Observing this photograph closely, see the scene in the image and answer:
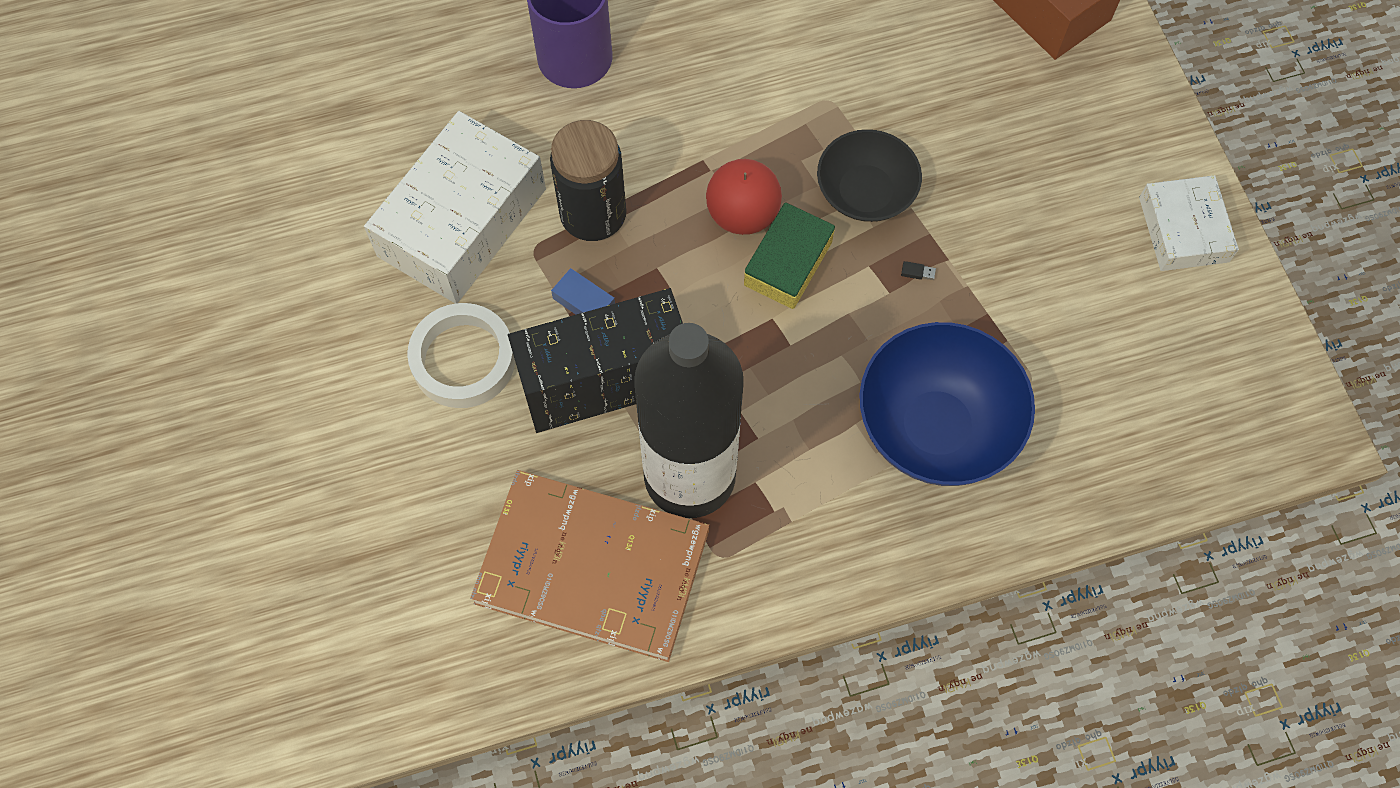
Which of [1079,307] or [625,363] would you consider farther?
[1079,307]

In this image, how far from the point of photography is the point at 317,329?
1.43 m

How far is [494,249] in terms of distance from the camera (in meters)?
1.45

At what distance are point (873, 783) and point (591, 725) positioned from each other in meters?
0.42

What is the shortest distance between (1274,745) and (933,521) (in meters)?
1.06

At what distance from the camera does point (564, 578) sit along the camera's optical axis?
4.296 ft

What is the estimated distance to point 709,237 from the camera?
1.47 m

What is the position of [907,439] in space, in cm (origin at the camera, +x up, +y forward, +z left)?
(-4.4, 138.0, -19.9)

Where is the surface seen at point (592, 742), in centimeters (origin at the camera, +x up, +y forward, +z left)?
(-51.2, 211.3, 15.8)

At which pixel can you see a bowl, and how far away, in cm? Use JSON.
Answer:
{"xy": [947, 404], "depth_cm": 139.4}

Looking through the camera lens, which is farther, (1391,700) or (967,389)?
(1391,700)

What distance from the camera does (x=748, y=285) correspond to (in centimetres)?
143.8

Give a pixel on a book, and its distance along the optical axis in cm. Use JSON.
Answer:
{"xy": [591, 565], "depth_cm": 131.4}

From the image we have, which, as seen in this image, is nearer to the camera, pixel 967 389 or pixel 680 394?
pixel 680 394

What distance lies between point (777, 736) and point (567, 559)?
2.974ft

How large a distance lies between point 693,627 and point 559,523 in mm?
156

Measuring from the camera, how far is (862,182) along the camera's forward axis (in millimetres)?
1486

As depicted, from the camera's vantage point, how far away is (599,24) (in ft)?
4.78

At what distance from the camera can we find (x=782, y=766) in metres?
2.10
